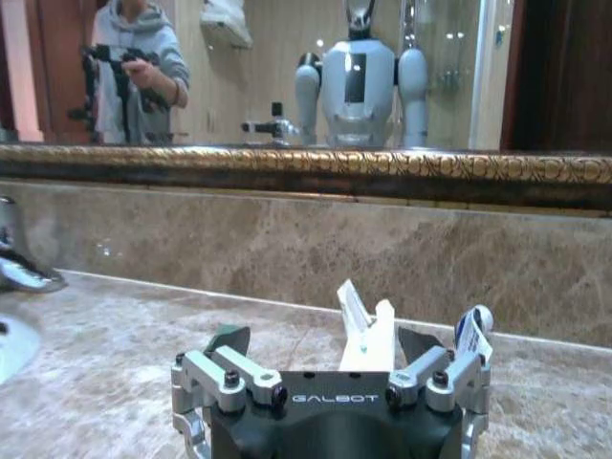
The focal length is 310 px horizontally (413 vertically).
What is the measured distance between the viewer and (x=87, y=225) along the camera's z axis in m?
0.559

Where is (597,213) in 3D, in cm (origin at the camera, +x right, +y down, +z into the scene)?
(34.4, -2.2, 37.1)

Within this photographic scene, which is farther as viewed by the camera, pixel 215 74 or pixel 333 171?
pixel 215 74

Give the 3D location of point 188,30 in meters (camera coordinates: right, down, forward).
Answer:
(-0.798, -1.028, 2.047)

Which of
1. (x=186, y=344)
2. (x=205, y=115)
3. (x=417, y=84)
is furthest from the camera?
(x=205, y=115)

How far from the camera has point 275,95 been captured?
8.686ft

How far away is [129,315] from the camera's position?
0.440 metres

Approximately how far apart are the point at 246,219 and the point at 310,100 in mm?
893

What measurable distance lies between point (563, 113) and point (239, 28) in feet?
6.679

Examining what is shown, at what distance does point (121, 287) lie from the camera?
20.67 inches

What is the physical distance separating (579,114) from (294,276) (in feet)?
3.799

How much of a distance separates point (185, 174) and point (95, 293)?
0.208 m

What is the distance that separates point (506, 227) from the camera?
396 millimetres

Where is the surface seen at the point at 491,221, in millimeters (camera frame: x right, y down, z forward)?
(233, -16, 399)

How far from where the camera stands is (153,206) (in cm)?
52.1

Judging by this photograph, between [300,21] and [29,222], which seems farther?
[300,21]

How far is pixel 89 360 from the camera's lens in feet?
1.131

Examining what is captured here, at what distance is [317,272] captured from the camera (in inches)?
18.27

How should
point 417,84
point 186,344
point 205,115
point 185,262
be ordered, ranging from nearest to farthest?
point 186,344
point 185,262
point 417,84
point 205,115

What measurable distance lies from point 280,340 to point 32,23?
7.819 ft

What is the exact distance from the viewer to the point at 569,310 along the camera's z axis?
38.9 centimetres

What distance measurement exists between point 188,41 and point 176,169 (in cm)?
187.8
